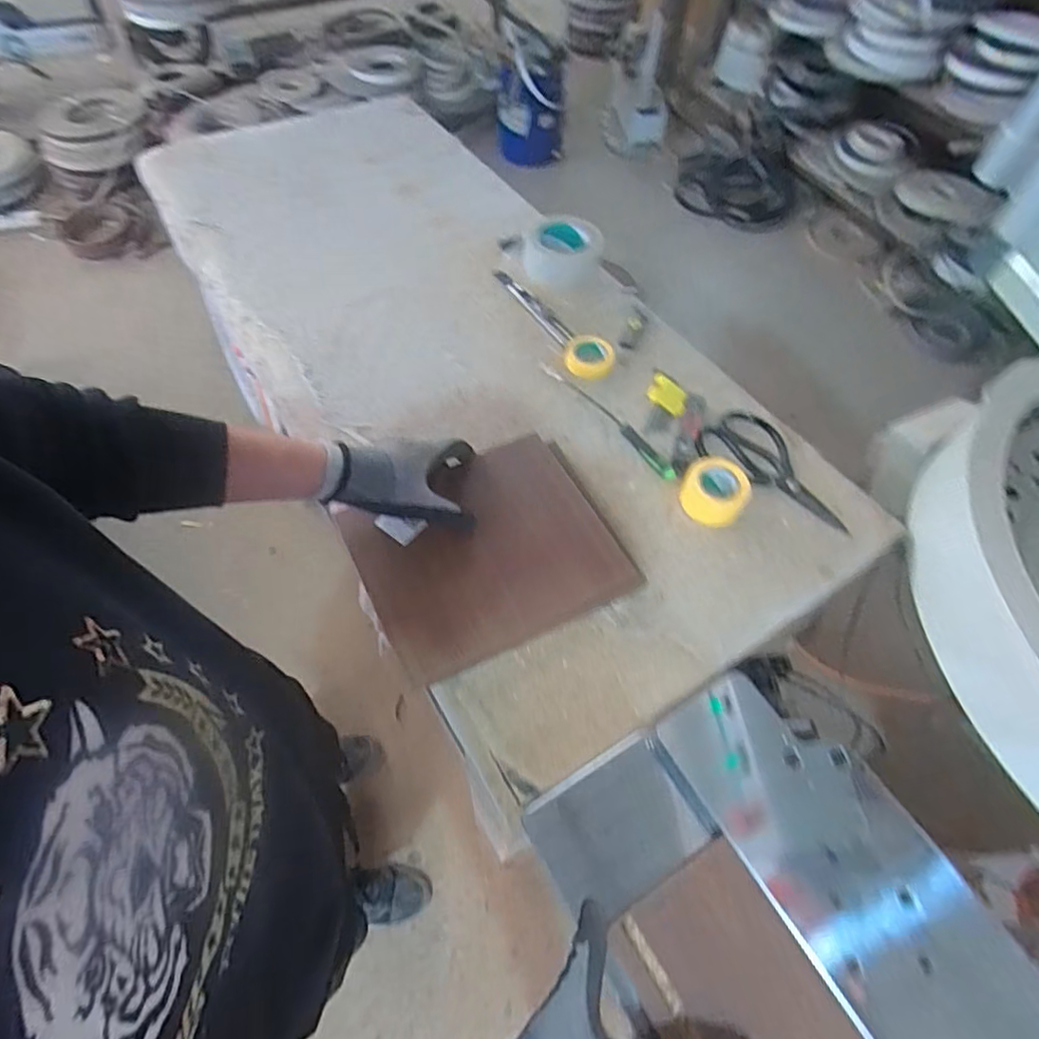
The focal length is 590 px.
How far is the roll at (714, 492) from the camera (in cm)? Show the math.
Edge pixels: (678, 492), (751, 492)
Physical size across the view ≈ 8.0 cm
Size in the image = 751 - 678 = 73 px
Depth = focal length × physical size / size in the image = 590 × 8.0 / 73 = 64.7 cm
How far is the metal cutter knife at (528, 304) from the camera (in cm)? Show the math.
Edge pixels: (498, 270), (568, 343)
Physical size across the view ≈ 14.2 cm
Size in the image = √((568 - 498)² + (343 - 270)²) = 101 px
Depth = focal length × physical size / size in the image = 590 × 14.2 / 101 = 83.0 cm
